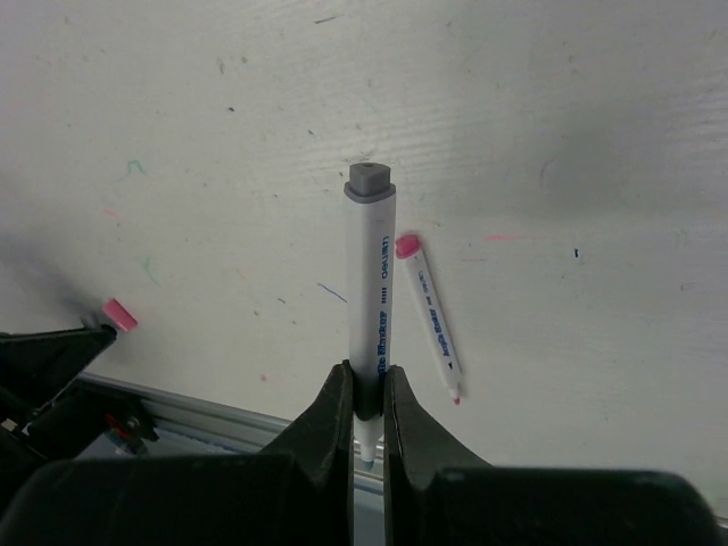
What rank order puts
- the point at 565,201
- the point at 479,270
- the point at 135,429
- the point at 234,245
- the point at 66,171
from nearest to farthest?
the point at 565,201
the point at 479,270
the point at 234,245
the point at 66,171
the point at 135,429

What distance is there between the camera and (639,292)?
0.19 meters

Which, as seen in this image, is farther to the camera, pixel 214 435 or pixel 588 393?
pixel 214 435

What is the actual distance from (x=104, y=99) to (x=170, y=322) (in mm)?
182

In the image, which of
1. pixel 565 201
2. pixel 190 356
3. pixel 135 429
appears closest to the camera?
pixel 565 201

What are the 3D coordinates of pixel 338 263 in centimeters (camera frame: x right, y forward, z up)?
(-2.0, 25.4, 1.0)

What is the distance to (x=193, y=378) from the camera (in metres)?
0.41

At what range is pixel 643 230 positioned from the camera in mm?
174

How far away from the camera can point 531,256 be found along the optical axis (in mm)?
201

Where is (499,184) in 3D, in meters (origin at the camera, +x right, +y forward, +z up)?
(0.054, 0.189, 0.040)

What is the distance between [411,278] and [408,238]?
2.0 cm

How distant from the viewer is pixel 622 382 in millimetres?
218

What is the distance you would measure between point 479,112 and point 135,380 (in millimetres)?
456

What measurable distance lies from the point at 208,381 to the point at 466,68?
34.5cm

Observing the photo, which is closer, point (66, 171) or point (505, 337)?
point (505, 337)

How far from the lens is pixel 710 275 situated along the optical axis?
0.17m

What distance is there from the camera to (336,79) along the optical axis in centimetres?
19.3

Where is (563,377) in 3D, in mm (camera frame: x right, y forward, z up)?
(99, 231, -50)

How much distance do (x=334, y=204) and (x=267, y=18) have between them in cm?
8.8

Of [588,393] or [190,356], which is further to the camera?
[190,356]

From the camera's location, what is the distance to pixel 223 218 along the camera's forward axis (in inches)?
10.77

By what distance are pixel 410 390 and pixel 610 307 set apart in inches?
5.07

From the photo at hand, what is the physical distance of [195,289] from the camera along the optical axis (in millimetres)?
329
